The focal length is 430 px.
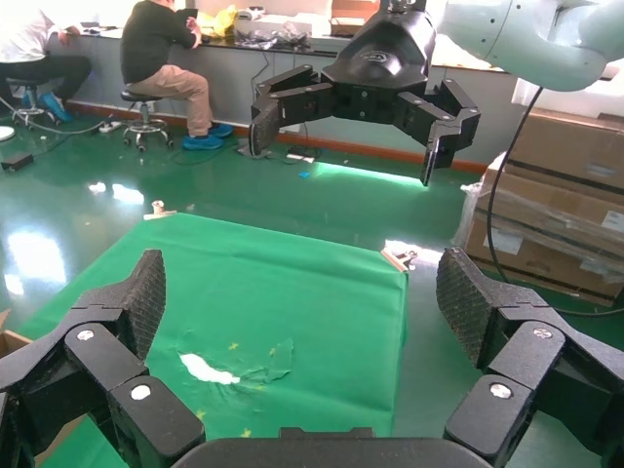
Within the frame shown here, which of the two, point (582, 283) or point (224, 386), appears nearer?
point (224, 386)

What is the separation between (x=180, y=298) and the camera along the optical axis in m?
0.73

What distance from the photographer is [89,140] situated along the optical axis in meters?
3.29

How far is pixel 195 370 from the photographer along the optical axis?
23.76 inches

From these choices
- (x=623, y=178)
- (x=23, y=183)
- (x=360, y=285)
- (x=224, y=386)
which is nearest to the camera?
(x=224, y=386)

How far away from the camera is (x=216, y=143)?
3.33 metres

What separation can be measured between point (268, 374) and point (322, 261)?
29.5cm

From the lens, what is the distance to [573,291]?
2.03 metres

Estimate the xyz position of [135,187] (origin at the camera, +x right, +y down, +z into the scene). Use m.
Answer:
(-1.156, -0.303, 2.680)

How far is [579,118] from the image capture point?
1772 millimetres

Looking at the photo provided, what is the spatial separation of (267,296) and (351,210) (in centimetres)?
192.6

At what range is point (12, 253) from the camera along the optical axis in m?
2.00

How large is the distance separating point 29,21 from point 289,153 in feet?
7.88

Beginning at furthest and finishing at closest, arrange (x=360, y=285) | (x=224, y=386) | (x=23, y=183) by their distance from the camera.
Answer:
(x=23, y=183), (x=360, y=285), (x=224, y=386)

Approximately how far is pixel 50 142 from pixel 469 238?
3134mm

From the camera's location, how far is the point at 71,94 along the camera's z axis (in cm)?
368.3

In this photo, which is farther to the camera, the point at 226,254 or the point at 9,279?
the point at 9,279

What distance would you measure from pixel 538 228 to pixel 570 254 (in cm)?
18.1

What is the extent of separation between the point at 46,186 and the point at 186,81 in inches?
49.11

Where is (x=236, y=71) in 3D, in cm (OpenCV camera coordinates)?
(-59.3, -126.5, 327.5)

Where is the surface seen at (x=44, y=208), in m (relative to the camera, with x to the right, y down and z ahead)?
(-1.585, -0.154, 2.377)

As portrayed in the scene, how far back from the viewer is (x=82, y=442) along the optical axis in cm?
49.6

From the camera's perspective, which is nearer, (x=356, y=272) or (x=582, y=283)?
(x=356, y=272)
